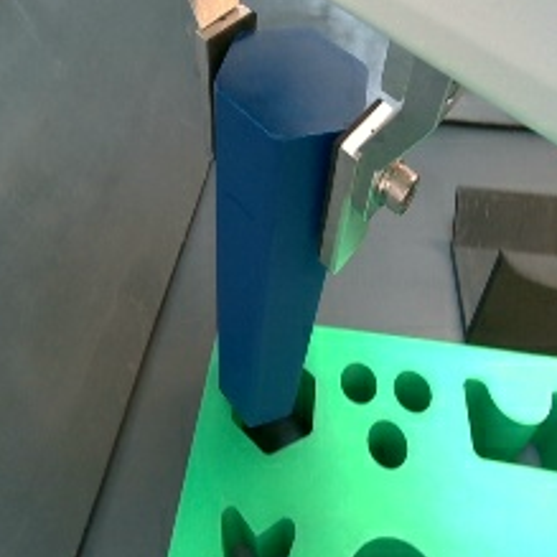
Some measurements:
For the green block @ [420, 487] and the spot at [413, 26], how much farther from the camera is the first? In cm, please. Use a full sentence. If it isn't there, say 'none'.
With the spot at [413, 26] set to zero depth, the green block @ [420, 487] sits at 14.2 cm.
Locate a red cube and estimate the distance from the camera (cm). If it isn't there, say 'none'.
none
